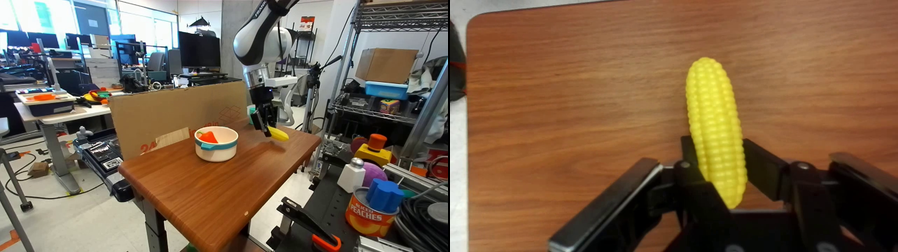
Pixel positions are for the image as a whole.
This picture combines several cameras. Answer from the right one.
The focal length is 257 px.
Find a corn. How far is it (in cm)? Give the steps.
Pixel: (714, 115)
Edge pixels: (691, 136), (741, 130)
Size in pixels = √((741 - 691)² + (136 - 130)²) = 50 px
Actual size ≈ 3.1 cm
Depth = focal length × actual size / size in pixels = 257 × 3.1 / 50 = 15.9 cm
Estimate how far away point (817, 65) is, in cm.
20.0
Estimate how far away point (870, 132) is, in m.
0.20
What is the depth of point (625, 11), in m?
0.20
